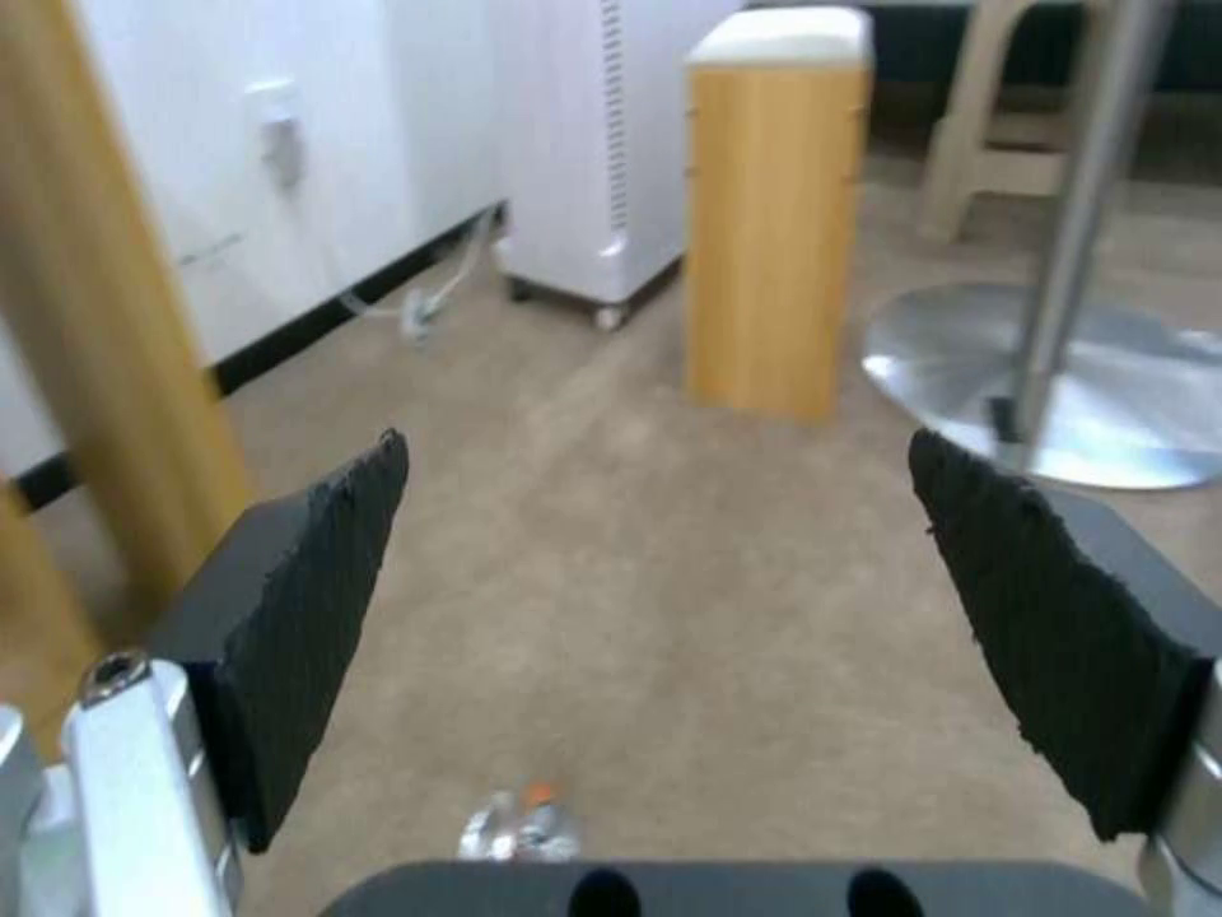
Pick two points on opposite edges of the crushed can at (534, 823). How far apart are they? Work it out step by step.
Real size ≈ 10.4 cm
Endpoints: (467, 823), (572, 823)
Size in pixels = 572 - 467 = 105 px
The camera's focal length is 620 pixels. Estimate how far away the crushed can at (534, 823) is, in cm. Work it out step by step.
Distance from the camera = focal length * real size / size in pixels = 620 * 10.4 / 105 = 61.4 cm
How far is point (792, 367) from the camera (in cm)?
97.4
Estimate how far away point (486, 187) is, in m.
1.702
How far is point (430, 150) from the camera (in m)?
1.516
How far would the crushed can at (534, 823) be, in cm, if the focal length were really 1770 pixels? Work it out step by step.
Distance from the camera = focal length * real size / size in pixels = 1770 * 10.4 / 105 = 175.3 cm
